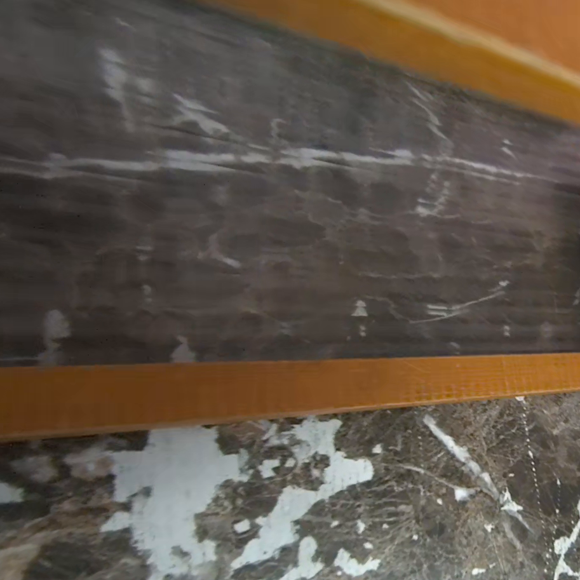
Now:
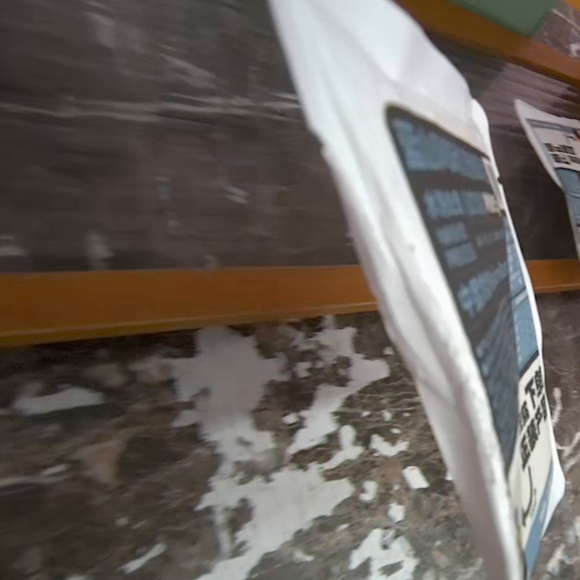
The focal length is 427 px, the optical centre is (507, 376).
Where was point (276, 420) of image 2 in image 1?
[225, 528]
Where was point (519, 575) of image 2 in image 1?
moved
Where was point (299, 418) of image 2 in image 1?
[253, 526]
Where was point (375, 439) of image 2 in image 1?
[341, 554]
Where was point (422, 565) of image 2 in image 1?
out of view
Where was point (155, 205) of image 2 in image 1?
[131, 276]
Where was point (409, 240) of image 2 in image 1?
moved
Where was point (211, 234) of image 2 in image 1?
[189, 309]
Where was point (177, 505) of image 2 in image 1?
out of view
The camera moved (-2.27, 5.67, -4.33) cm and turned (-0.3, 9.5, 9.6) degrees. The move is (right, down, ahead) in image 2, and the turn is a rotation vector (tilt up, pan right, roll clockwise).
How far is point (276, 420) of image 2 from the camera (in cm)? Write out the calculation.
Same point in image 1: (225, 528)
Lens distortion: small, but non-square pixels can throw off triangulation
Depth ≈ 19.2 cm
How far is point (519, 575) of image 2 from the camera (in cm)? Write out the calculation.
Same point in image 1: it moved, so can't triangulate
Depth ≈ 7.1 cm
